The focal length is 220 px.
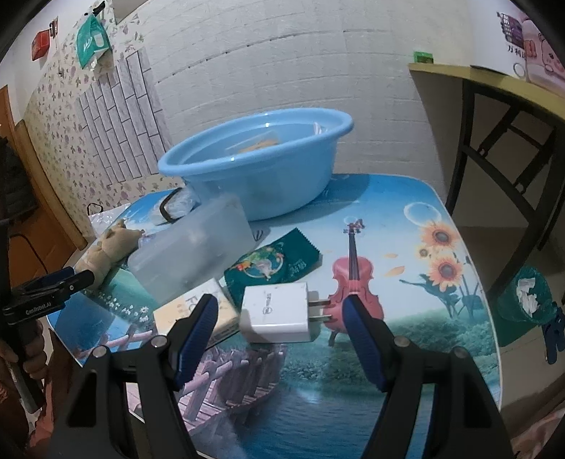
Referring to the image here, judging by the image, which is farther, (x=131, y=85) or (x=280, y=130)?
(x=131, y=85)

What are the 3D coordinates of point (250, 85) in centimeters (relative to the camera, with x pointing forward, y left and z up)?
(61.5, 10.2, 47.7)

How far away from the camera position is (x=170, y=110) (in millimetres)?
697

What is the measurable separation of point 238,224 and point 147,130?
2.935 feet

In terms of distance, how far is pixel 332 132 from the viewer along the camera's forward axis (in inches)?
7.30

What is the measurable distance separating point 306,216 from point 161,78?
825mm

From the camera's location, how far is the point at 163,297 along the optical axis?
15.9 cm

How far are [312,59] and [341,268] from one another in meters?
0.655

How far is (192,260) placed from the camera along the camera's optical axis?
0.173 meters

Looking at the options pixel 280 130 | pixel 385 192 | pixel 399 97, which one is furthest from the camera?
pixel 399 97

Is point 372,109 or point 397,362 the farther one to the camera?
point 372,109

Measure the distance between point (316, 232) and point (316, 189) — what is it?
0.055m

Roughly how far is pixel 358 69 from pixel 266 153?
609 millimetres

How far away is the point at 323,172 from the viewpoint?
0.793ft

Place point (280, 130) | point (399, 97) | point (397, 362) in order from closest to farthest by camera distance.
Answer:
point (397, 362) → point (280, 130) → point (399, 97)

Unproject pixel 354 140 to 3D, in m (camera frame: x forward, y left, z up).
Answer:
(0.682, -0.245, 0.305)

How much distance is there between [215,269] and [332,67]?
2.199ft

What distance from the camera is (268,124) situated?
36.1cm

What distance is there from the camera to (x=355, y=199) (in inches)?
10.52

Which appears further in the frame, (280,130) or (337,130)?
(280,130)

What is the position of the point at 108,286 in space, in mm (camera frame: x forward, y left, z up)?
(217, 229, -72)

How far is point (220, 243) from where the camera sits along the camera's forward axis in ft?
0.628

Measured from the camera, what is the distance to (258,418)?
99mm
